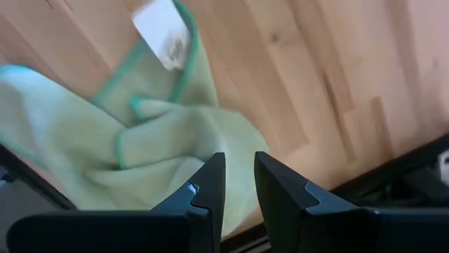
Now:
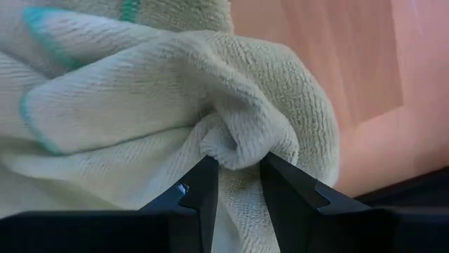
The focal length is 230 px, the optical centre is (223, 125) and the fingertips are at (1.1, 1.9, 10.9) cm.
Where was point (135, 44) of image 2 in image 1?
[172, 112]
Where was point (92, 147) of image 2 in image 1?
[144, 164]
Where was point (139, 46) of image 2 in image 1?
[173, 113]
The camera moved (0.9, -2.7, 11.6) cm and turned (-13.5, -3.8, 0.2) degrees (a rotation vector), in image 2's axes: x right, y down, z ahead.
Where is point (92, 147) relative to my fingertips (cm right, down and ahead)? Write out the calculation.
In image 1: (144, 164)
Lens distortion: small
With the camera's turn undone = (144, 164) rotated by (13.5, 3.8, -0.2) degrees = (162, 109)
Disparity in x = 162 - 92 = 70 px
Pixels from centre = 162 - 223 = -61 px
Depth = (focal length × move right - pixels from centre × move ahead) / disparity = (230 × 0.9 - (-61) × 11.6) / 70 = (207 - (-707.6)) / 70 = 914.6 / 70 = 13.1 cm
Right of the camera = (x - centre x) × depth / focal length = (92 - 223) × 13.1 / 230 = -7.5 cm
Down from the camera = (y - centre y) × depth / focal length = (147 - 125) × 13.1 / 230 = 1.3 cm
From the fingertips = (right, down, depth) - fingertips = (-7.5, 1.3, 13.1) - (1.1, 1.9, 10.9) = (-8.6, -0.6, 2.2) cm
Would closing now pinch that exact spot? no
